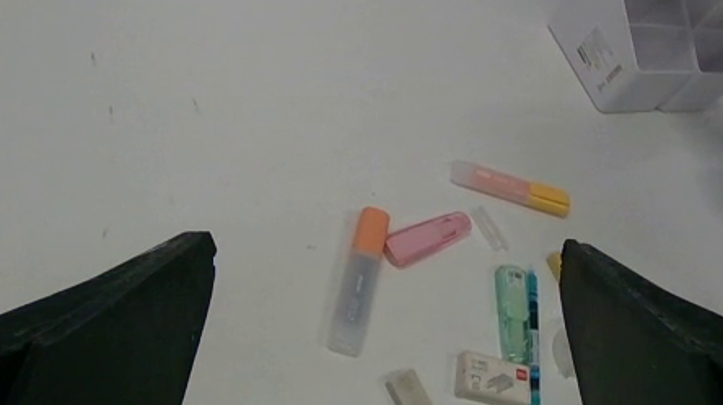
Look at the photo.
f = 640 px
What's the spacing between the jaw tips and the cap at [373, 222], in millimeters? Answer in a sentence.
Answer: The Euclidean distance from the gripper fingertips to the cap at [373, 222] is 347 millimeters.
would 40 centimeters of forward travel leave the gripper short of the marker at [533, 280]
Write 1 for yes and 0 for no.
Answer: 0
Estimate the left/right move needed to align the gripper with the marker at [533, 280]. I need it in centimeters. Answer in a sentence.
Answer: Compared with the fingertips, the marker at [533, 280] sits off to the side by 11 centimeters to the right.
